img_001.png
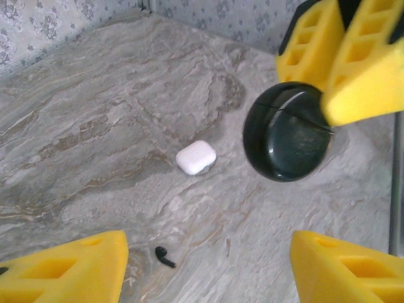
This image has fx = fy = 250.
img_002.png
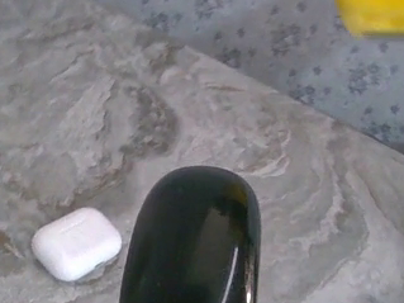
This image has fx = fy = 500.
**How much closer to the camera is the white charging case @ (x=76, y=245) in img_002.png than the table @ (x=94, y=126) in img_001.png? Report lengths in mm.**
84 mm

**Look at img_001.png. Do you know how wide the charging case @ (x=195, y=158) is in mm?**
59 mm

